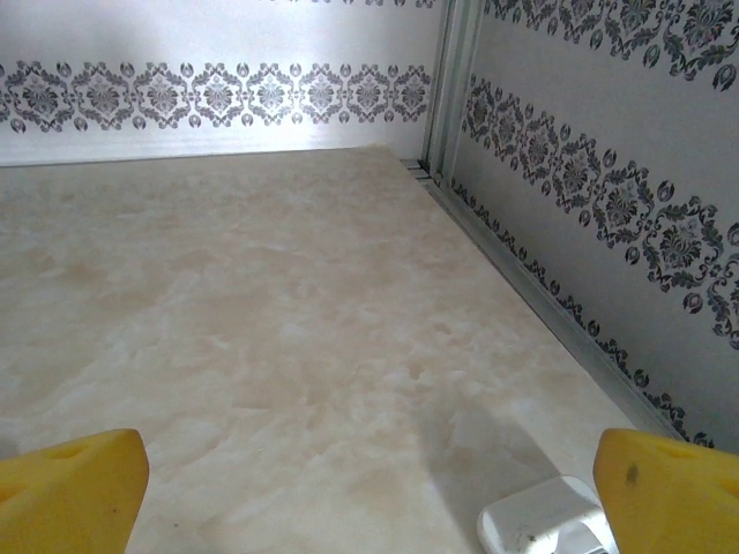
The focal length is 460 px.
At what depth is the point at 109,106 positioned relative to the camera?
49.4 cm

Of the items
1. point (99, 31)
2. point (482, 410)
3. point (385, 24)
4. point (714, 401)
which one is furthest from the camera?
point (385, 24)

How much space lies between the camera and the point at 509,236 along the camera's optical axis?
511mm

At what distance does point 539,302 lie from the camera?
16.18 inches

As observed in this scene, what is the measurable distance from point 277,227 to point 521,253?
0.26 m

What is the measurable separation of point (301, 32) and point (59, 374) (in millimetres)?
423

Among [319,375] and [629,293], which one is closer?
[319,375]

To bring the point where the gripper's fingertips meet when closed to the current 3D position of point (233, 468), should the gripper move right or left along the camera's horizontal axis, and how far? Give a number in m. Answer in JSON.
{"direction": "left", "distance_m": 0.073}

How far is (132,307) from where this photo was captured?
0.33m

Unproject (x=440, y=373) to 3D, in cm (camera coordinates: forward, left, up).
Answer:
(30.2, -4.7, -6.1)

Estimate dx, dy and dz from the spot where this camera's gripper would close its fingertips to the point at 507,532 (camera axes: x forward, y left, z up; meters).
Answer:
(0.115, -0.063, -0.081)

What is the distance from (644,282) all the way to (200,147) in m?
0.49

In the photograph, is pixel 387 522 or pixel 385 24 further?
pixel 385 24

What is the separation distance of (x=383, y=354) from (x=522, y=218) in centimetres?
26.1

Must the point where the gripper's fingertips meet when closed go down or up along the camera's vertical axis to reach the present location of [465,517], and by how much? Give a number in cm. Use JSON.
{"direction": "down", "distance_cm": 8.3}

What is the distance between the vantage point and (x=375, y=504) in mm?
229

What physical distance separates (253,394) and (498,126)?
40.0 cm

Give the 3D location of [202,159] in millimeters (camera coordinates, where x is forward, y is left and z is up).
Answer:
(542, 200, 146)

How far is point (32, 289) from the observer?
339mm

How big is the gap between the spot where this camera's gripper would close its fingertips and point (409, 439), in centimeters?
17.8

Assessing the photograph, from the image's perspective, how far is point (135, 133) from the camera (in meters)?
0.52

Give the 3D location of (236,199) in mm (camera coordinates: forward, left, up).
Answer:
(471, 139, 86)

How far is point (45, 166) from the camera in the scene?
0.50 metres

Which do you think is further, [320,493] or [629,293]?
[629,293]

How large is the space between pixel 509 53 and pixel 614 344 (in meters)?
0.31

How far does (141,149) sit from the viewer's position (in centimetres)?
52.8

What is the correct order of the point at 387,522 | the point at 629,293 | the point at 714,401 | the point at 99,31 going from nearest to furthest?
1. the point at 387,522
2. the point at 714,401
3. the point at 629,293
4. the point at 99,31
